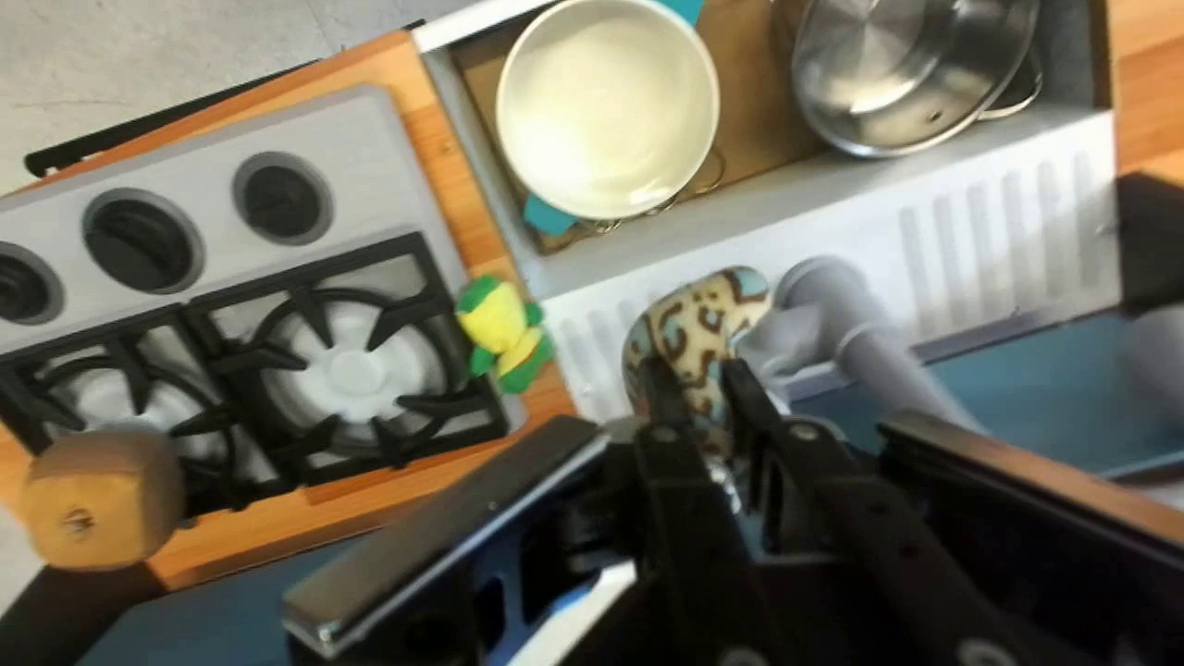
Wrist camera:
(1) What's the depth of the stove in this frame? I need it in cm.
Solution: Roughly 32.9 cm from the viewpoint.
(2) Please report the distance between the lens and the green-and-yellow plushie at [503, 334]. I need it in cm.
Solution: Its depth is about 37.2 cm.
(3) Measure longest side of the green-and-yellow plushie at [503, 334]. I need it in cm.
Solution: 6.9 cm, roughly.
